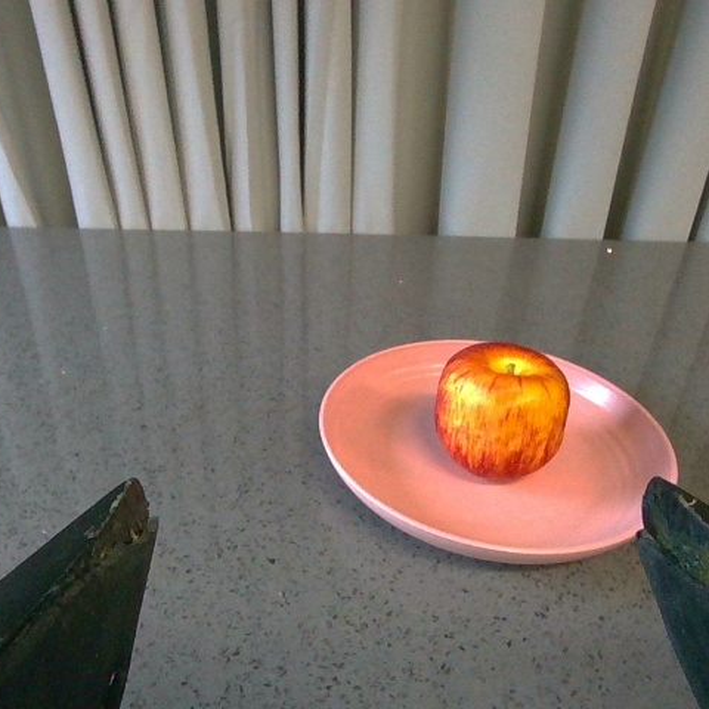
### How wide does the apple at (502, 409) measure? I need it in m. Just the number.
0.068

